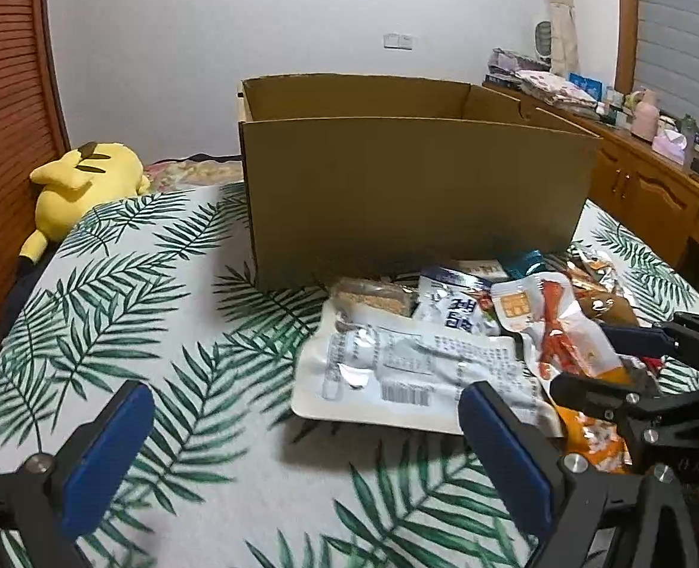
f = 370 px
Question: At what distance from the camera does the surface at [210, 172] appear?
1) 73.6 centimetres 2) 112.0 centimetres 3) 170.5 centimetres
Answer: 2)

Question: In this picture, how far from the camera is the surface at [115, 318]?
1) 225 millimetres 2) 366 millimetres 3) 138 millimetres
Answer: 1)

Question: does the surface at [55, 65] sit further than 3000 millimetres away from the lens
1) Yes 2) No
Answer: 2)

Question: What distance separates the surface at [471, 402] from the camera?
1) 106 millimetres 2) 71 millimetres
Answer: 1)

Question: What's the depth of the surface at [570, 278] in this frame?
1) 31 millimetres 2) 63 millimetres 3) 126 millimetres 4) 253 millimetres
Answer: 4)

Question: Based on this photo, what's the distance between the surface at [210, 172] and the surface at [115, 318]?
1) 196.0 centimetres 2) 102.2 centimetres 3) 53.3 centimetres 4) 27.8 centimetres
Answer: 2)

